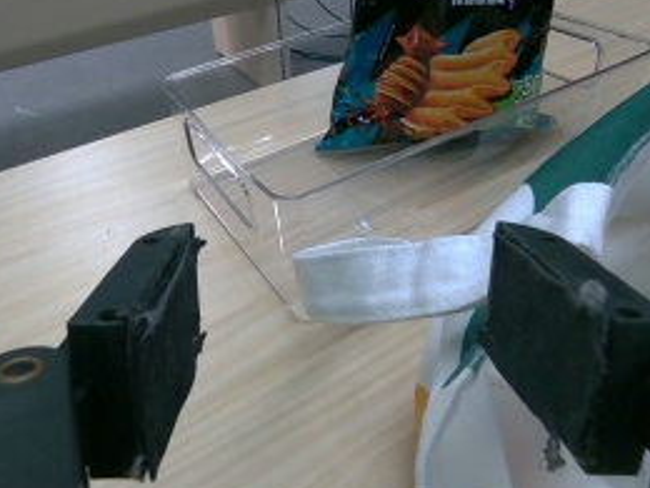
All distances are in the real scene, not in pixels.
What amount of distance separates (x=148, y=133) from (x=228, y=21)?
5.486 ft

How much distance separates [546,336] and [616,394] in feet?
0.045

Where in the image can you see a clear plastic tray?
(236,173)

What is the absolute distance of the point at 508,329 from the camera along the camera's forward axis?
97 millimetres

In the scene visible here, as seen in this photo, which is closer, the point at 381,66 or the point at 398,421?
the point at 398,421

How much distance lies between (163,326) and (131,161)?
0.344 meters

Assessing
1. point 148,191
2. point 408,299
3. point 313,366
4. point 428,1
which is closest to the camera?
point 408,299

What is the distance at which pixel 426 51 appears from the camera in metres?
0.311

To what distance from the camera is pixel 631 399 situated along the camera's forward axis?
73 millimetres

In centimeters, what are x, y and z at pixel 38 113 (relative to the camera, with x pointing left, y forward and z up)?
(99.6, 181.5, 45.2)

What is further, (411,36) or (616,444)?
(411,36)

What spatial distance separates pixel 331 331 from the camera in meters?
0.268

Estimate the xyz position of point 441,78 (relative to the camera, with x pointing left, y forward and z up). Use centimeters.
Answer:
(-6.9, 32.3, 9.9)

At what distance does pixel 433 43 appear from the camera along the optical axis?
0.308m

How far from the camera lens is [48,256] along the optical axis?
1.036ft

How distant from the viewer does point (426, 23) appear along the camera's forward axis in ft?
0.988

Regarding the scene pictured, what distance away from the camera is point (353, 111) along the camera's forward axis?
343mm

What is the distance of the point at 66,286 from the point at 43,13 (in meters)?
1.273
